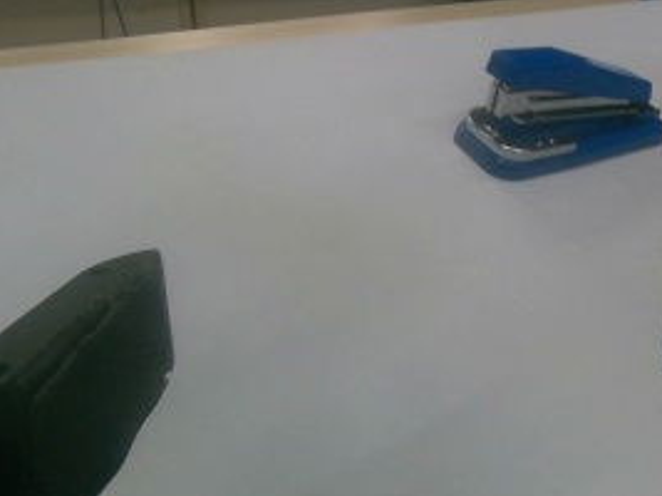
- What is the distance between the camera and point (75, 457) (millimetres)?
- 67 mm
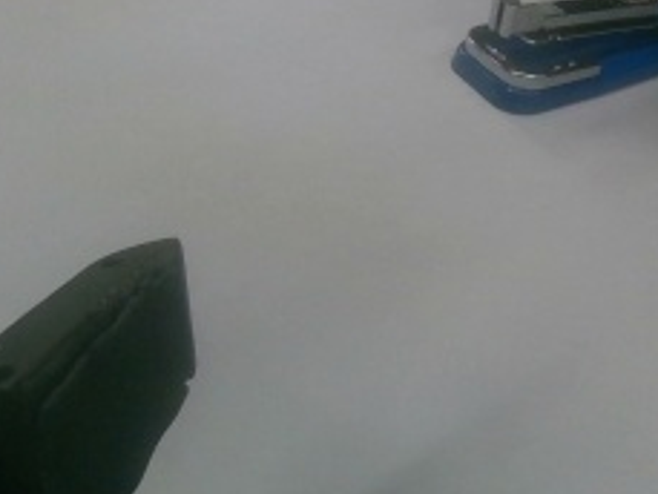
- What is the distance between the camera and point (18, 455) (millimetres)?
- 66 mm
